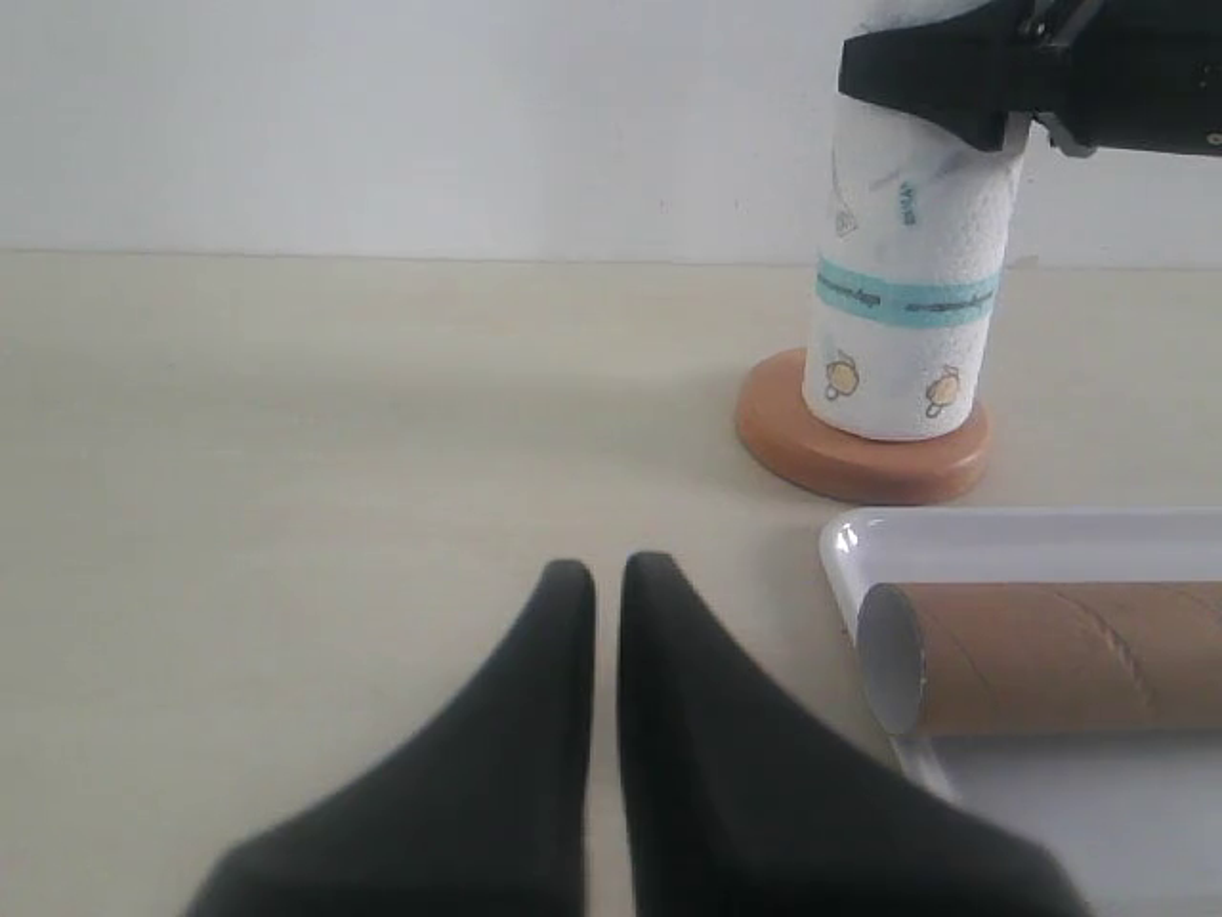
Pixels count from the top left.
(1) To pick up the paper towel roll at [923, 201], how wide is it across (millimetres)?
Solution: Around 73 millimetres, I'd say.
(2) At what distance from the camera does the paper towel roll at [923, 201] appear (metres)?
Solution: That's 0.374 metres.
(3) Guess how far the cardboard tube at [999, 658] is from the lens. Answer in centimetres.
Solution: It's about 29.9 centimetres away.
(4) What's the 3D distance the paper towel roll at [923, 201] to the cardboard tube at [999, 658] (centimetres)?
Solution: 17.8 centimetres or so.
